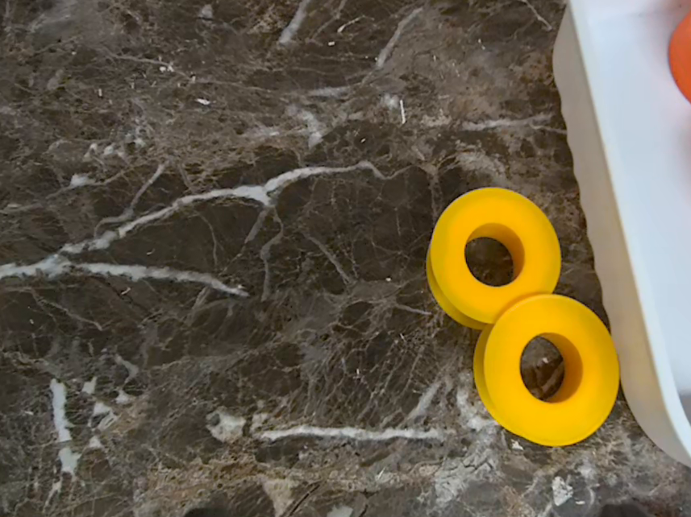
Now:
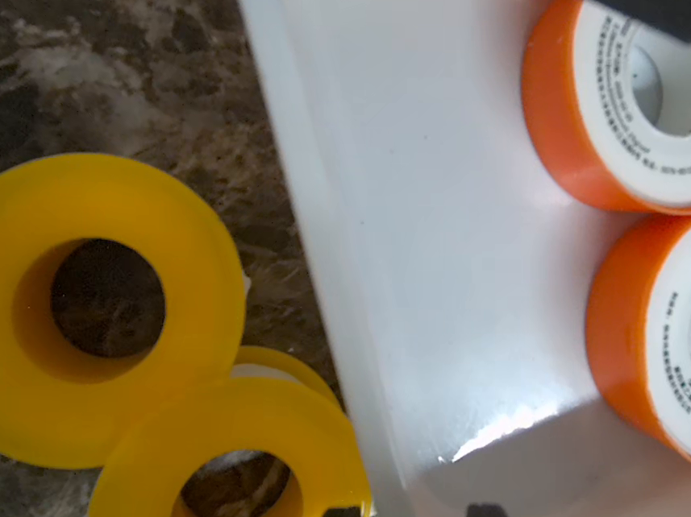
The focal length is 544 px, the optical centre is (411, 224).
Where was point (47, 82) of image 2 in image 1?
[466, 166]
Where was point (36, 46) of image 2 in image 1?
[463, 151]
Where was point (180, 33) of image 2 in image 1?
[523, 149]
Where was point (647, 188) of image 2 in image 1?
out of view
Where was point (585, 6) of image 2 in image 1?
out of view
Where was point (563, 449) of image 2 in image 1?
out of view
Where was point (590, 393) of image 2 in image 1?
out of view
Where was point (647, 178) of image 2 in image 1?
out of view
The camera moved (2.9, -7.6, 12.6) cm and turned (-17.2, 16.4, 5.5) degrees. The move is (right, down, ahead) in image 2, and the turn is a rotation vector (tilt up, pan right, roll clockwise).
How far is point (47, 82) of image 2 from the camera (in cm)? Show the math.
In image 1: (466, 166)
Lens distortion: small, but non-square pixels can throw off triangulation
Depth by eye: about 12.6 cm
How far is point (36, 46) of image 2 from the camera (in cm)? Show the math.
In image 1: (463, 151)
Lens distortion: small, but non-square pixels can throw off triangulation
Depth by eye: about 12.5 cm
